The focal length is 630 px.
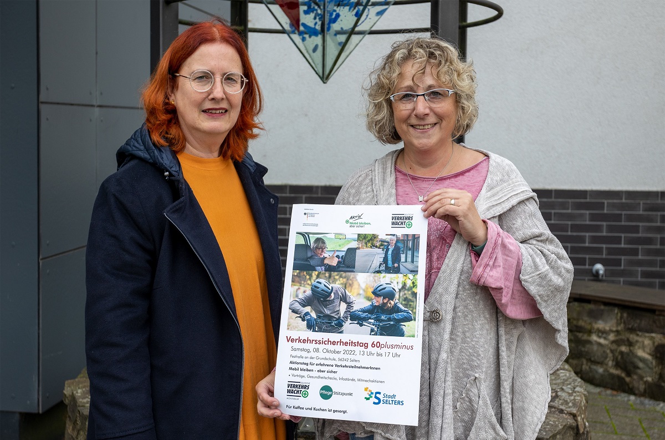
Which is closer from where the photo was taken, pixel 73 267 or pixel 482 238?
pixel 482 238

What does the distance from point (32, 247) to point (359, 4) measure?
8.61 feet

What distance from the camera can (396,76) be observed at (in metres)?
1.92

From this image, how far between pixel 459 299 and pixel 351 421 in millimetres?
487

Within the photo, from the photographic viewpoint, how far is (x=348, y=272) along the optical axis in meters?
1.79

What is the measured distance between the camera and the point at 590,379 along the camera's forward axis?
5410 millimetres

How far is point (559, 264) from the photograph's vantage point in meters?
1.83

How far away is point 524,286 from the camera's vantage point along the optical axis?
1.78 meters

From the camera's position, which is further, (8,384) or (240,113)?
(8,384)

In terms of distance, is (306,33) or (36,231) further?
(36,231)

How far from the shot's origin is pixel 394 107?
1929mm

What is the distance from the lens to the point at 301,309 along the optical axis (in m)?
1.80

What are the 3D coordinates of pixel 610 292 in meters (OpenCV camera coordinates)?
(2.37, 0.62, 5.39)

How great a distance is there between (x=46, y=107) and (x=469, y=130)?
2.82m

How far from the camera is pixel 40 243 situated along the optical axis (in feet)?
12.6

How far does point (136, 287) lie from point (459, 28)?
1.91 meters

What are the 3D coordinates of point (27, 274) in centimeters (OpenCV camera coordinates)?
(-185, 33, 384)

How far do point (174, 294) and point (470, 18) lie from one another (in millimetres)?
5079

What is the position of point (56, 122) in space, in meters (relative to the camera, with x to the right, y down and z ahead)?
(-1.72, -0.61, 3.94)

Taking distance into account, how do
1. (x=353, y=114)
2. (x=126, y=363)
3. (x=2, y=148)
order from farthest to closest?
1. (x=353, y=114)
2. (x=2, y=148)
3. (x=126, y=363)

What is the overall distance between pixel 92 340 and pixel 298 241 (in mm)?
622

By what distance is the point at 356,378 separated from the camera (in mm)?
1737

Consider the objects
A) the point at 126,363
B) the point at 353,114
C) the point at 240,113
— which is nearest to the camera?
the point at 126,363
